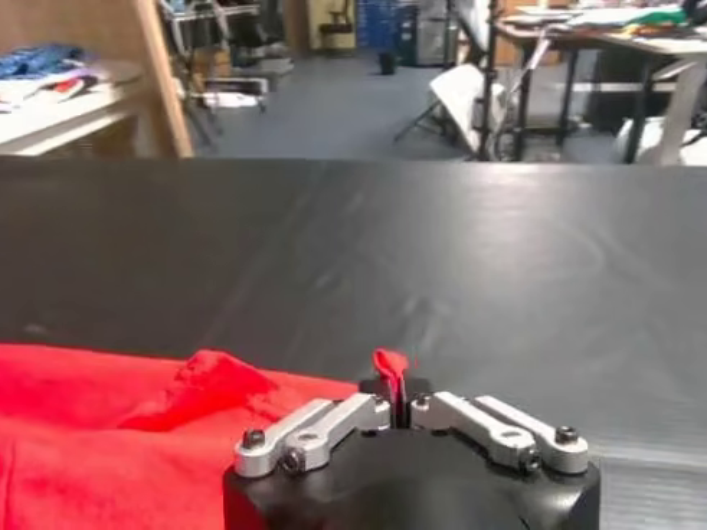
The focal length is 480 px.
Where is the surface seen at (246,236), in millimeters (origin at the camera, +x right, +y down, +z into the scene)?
(-83, -22, 378)

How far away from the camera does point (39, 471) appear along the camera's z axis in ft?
0.595

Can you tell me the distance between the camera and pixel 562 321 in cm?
26.6

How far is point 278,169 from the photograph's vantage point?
50.6 cm

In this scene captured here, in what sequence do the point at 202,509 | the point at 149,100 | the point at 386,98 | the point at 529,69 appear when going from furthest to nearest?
the point at 386,98, the point at 529,69, the point at 149,100, the point at 202,509

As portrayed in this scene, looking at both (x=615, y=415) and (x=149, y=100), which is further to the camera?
(x=149, y=100)

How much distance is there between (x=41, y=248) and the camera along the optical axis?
1.251ft

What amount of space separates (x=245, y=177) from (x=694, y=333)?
402mm

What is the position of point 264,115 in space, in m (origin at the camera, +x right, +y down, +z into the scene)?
(-0.744, -1.247, 4.029)

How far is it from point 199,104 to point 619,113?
10.911ft

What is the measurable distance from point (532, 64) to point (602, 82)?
1.946 metres

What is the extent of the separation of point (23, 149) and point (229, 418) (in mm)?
785

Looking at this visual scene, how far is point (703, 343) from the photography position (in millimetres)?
244

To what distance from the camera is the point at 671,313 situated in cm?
26.6

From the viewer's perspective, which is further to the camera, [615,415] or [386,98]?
[386,98]

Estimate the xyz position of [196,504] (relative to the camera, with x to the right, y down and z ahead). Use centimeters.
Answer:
(-6.8, 10.4, 20.5)

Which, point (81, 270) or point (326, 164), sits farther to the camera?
point (326, 164)

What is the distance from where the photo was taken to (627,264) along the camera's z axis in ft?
1.027

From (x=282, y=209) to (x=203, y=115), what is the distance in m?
3.998

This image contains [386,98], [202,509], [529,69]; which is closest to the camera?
[202,509]

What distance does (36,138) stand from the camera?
32.30 inches

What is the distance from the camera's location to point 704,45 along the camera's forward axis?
3.692 feet

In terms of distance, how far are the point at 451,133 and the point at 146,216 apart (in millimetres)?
3121
